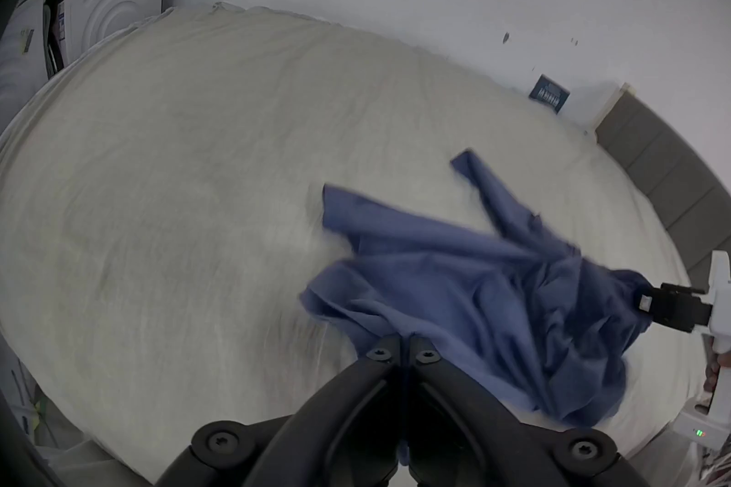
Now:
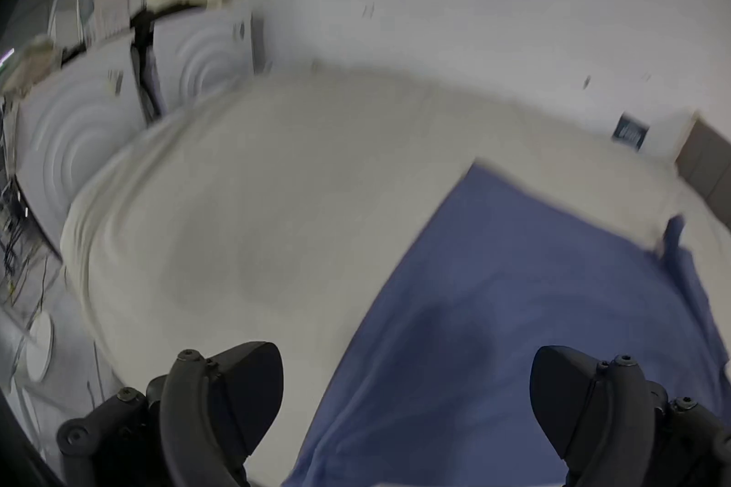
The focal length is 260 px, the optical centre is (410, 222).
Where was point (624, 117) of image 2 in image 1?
[543, 79]
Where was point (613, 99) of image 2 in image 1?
[533, 60]
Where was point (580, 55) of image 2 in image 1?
[502, 10]
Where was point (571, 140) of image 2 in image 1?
[474, 88]
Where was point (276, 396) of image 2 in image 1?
on the gripper
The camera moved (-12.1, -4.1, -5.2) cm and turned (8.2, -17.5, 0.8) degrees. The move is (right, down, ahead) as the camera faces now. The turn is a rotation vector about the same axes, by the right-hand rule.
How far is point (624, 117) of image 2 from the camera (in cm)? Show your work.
Match in image 1: (543, 79)
Lens distortion: too large to triangulate
Depth by eye ≈ 85.6 cm
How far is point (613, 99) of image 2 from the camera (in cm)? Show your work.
Match in image 1: (533, 60)
Lens distortion: too large to triangulate
Depth by eye ≈ 83.0 cm
